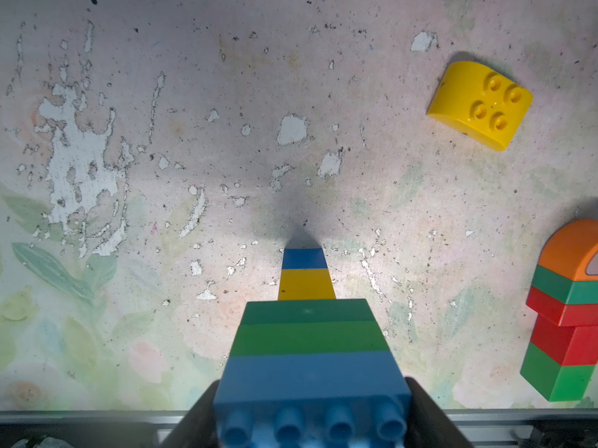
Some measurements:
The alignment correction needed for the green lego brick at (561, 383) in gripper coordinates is 22 centimetres to the right and 11 centimetres down.
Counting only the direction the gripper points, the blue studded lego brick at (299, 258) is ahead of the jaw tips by 9 centimetres.
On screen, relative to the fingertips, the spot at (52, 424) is lower.
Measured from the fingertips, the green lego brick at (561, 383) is 26 centimetres away.
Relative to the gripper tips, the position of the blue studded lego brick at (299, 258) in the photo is higher.
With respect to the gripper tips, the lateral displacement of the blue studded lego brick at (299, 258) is 1 centimetre left.
